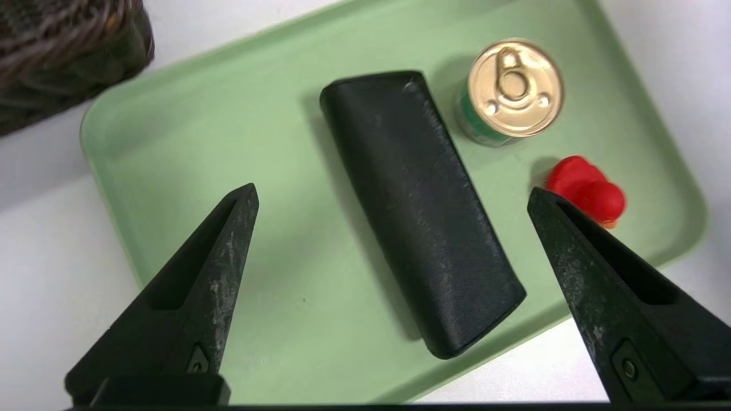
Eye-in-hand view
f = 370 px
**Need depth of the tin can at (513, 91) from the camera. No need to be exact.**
9in

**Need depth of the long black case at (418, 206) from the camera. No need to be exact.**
9in

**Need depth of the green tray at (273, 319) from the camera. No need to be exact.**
10in

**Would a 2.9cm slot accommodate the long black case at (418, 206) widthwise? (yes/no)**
No

